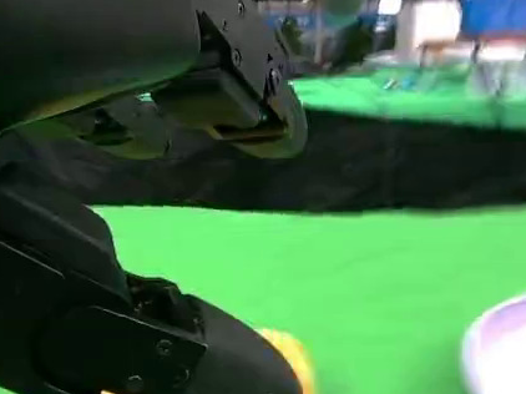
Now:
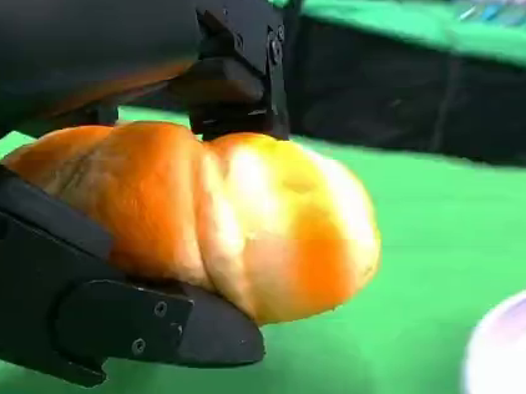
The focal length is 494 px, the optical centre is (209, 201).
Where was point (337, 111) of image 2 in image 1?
[295, 180]
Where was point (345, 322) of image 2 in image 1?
[360, 355]
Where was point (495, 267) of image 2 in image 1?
[460, 296]
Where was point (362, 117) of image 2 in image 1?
[318, 183]
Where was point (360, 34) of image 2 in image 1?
[305, 112]
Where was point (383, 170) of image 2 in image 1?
[353, 229]
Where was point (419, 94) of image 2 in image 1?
[363, 156]
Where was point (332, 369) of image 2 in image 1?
[361, 391]
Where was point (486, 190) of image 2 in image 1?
[439, 234]
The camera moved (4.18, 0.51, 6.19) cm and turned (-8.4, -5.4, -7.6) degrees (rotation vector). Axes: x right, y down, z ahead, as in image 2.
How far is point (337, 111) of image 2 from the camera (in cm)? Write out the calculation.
Same point in image 1: (295, 180)
Lens distortion: small
Corrected for the turn = (295, 180) rotated by (8.4, 5.4, 7.6) degrees = (353, 121)
Shift in x = 353 - 337 = 16 px
Pixels from centre = 353 - 209 = 144 px
Depth = (focal length * move right - pixels from centre * move ahead) / shift = (494 * 4.18 - 144 * 6.19) / 16 = (2064.92 - 891.36) / 16 = 1173.56 / 16 = 73.3 cm
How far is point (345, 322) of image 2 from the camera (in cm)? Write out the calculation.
Same point in image 1: (360, 355)
Lens distortion: small
Corrected for the turn = (360, 355) rotated by (8.4, 5.4, 7.6) degrees = (389, 303)
Shift in x = 389 - 345 = 44 px
Pixels from centre = 389 - 209 = 180 px
Depth = (focal length * move right - pixels from centre * move ahead) / shift = (494 * 4.18 - 180 * 6.19) / 44 = (2064.92 - 1114.2) / 44 = 950.72 / 44 = 21.6 cm
